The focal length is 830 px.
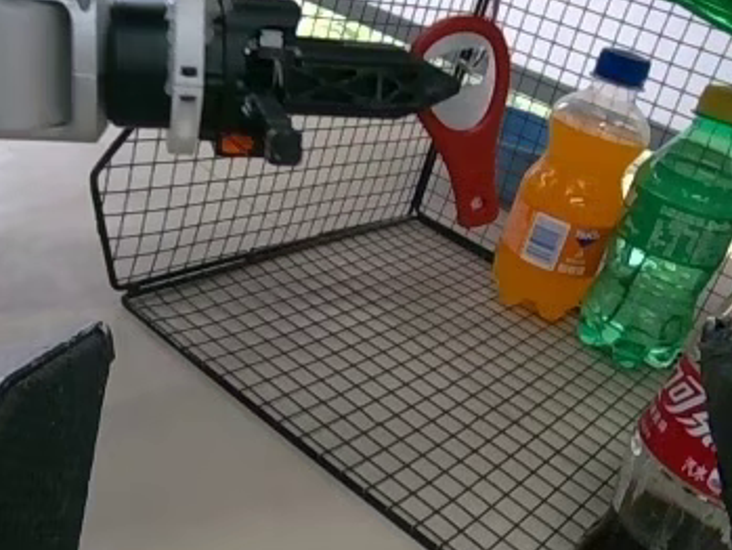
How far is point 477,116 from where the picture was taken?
0.382 m

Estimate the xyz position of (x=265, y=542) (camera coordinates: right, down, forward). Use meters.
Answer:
(-0.036, 0.095, 0.292)

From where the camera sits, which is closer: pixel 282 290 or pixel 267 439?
pixel 267 439

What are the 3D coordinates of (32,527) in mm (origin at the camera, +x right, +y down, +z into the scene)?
(-31, 24, 76)

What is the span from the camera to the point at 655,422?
0.907 feet

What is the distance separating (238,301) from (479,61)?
0.564 feet

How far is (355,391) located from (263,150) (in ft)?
0.428

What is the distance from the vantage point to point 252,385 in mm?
372

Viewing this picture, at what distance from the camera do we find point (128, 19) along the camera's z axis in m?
0.296

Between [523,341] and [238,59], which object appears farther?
[523,341]

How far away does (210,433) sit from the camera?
1.109ft

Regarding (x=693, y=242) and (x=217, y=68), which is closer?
(x=217, y=68)

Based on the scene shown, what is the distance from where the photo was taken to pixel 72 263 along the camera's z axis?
433 millimetres

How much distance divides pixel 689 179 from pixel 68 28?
31.1cm

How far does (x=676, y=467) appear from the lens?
0.268 m

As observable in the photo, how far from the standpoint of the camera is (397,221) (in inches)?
22.51

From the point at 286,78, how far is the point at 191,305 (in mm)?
151

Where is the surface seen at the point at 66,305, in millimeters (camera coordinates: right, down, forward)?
(-146, 15, 395)

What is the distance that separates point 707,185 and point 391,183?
20.0 centimetres

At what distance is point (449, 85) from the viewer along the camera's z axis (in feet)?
1.165

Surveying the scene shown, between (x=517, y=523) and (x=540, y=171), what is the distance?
8.19 inches
